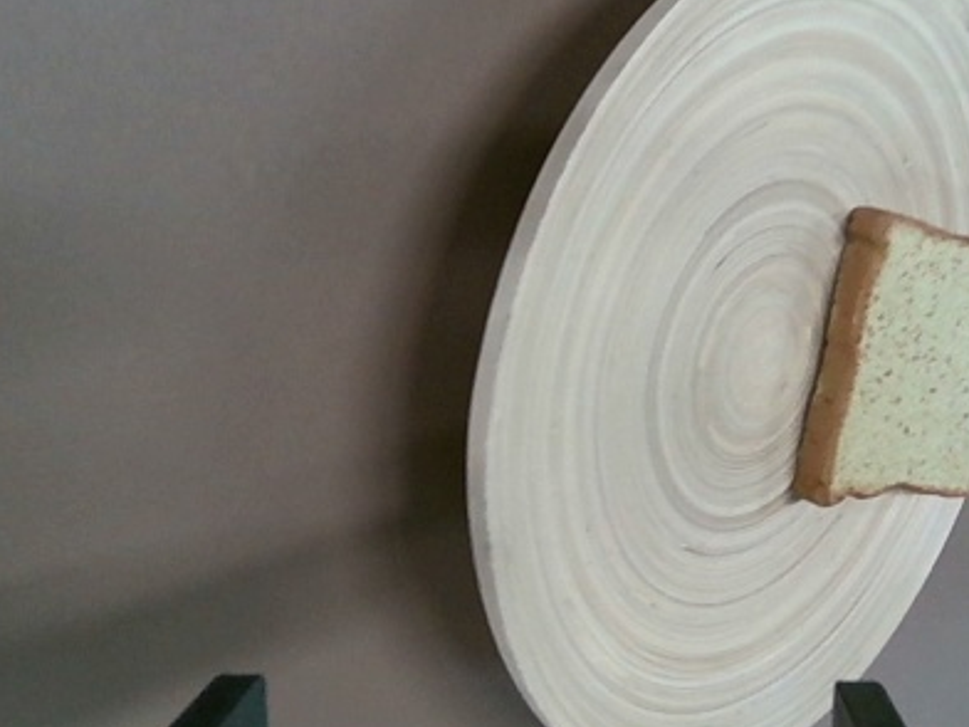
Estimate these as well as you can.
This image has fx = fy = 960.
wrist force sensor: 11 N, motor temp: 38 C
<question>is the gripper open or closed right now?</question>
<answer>The gripper is open, with its two fingertips well apart.</answer>
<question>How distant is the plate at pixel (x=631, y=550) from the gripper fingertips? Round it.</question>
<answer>That's about 15cm.</answer>
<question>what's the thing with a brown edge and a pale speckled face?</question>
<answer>It looks like a slice of bread.</answer>
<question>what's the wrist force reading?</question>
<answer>11 N</answer>
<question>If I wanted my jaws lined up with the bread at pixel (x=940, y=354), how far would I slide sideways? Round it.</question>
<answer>14cm right, approximately.</answer>
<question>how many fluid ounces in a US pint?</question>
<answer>16 fluid ounces</answer>
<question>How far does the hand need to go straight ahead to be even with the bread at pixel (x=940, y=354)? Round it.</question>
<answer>Around 23cm to go.</answer>
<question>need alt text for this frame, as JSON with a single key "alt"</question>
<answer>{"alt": "Wrist camera view of a slice of bread on a round, pale plate with concentric rings, on a grey-brown surface"}</answer>
